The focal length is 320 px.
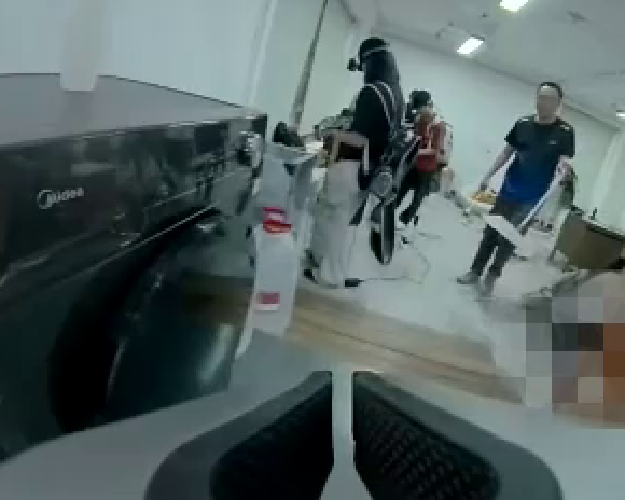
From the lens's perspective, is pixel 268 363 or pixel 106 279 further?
pixel 268 363

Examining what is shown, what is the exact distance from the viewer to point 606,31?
2045mm

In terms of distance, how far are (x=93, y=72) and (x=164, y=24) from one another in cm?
92.5

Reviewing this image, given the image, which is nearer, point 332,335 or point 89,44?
point 89,44

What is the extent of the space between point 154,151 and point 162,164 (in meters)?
0.02

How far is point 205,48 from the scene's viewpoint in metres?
1.39

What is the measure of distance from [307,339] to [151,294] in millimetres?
1138

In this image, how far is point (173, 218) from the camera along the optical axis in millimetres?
389

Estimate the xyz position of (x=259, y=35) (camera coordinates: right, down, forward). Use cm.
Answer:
(-36.4, -135.7, 181.9)

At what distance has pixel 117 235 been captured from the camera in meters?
0.31

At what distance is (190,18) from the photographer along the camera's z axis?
1.19 meters

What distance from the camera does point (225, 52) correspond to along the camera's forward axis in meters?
1.57

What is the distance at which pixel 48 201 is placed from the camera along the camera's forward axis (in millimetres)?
219

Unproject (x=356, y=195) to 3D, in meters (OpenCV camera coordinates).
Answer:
(0.267, -0.336, 1.944)

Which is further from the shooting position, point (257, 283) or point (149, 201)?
point (257, 283)

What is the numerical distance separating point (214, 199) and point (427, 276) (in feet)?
7.81

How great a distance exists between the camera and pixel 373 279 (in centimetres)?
236.9

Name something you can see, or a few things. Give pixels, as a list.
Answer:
- door [169,332]
